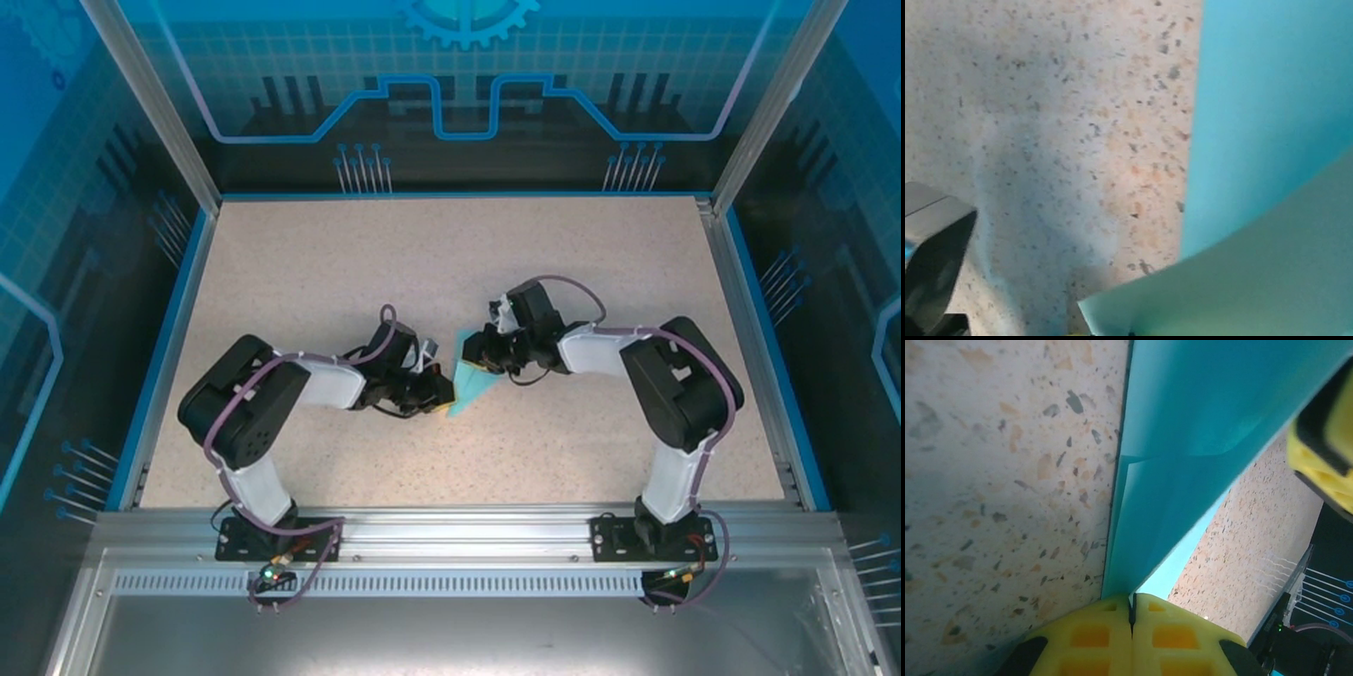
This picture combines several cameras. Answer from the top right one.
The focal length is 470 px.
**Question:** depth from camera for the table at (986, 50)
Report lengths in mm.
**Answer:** 197 mm

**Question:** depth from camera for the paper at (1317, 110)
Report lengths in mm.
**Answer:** 94 mm

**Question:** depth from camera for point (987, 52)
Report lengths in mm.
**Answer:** 196 mm

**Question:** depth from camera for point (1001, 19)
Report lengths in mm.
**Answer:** 183 mm

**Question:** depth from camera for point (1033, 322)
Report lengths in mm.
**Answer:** 204 mm

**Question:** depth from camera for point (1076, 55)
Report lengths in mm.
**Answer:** 150 mm

